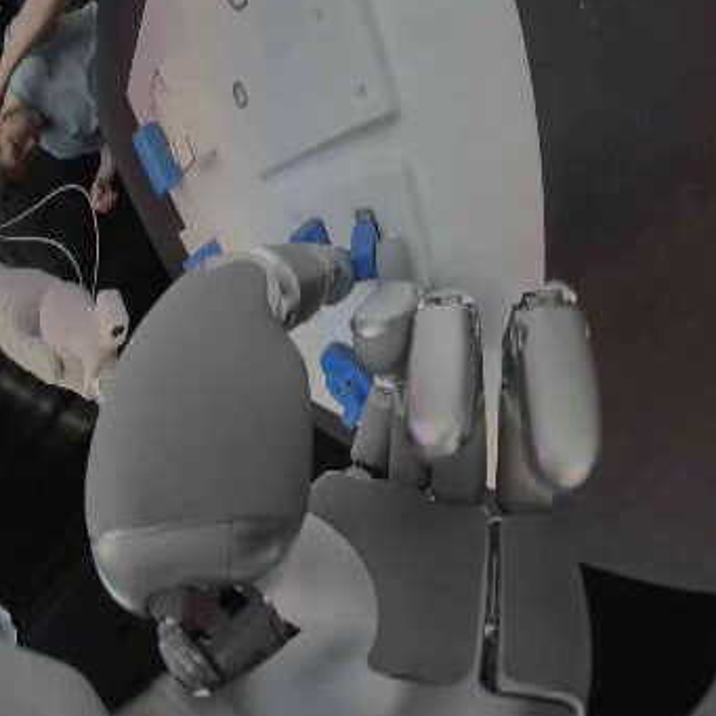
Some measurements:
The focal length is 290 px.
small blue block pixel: (366, 246)
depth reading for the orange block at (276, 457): not in this picture
